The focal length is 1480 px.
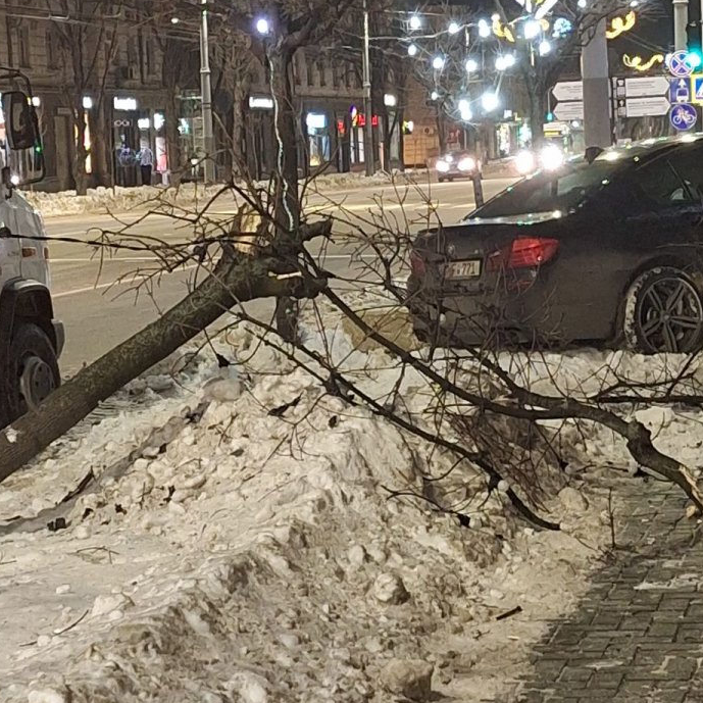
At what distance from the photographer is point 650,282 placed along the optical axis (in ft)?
34.1

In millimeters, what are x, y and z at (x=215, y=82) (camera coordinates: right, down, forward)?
(-5426, -10772, 59192)

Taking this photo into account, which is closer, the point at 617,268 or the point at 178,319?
the point at 178,319

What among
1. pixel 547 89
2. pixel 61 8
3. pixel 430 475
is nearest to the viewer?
pixel 430 475

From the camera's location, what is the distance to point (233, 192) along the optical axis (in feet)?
23.1

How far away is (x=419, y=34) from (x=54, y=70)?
19.8 metres

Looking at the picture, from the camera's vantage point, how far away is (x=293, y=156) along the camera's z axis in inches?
392

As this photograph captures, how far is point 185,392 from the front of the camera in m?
10.0

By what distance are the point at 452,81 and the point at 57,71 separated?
16769 millimetres

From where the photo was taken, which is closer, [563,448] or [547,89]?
[563,448]

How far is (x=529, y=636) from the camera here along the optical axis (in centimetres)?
553

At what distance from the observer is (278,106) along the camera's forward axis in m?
10.3

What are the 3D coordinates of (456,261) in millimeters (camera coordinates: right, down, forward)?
(717, -613, 10093)

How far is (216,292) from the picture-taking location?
673cm

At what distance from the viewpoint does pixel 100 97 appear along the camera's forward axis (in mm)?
54420

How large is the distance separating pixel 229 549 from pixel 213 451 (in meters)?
1.27

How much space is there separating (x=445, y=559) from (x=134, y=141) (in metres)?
58.6

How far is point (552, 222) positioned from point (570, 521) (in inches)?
155

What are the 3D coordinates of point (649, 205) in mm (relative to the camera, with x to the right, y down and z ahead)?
(2154, -1055, 10691)

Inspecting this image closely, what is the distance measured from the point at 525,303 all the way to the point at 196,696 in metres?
5.88

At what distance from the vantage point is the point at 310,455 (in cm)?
666

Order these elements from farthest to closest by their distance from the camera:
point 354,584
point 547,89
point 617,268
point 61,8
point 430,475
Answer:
1. point 61,8
2. point 547,89
3. point 617,268
4. point 430,475
5. point 354,584
